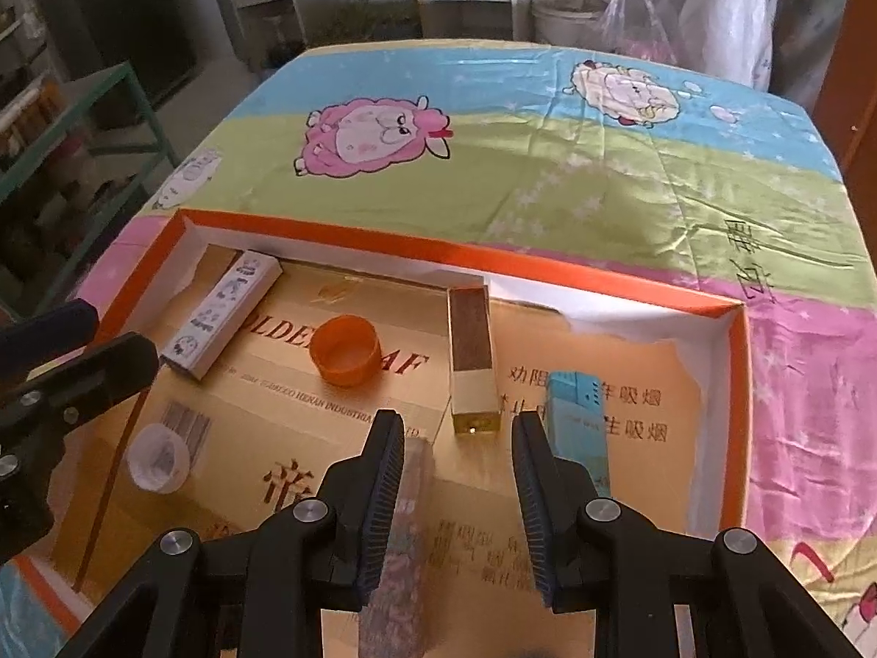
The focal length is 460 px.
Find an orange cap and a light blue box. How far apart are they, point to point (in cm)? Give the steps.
Orange cap: at (343, 351), depth ≈ 19.4 cm
Light blue box: at (577, 416), depth ≈ 16.1 cm
Offset across the image ≈ 9.7 cm
Depth offset = 19.4 - 16.1 = 3.3 cm
Straight-line distance = √(offset across the image² + depth offset²) = √(9.7² + 3.3²) = 10.2 cm
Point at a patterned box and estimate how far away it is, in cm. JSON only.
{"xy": [399, 552], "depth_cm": 12.8}
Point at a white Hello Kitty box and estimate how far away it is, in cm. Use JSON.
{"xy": [222, 324], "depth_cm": 19.7}
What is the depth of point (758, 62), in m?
0.859
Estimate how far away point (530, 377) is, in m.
0.184
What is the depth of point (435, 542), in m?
0.147
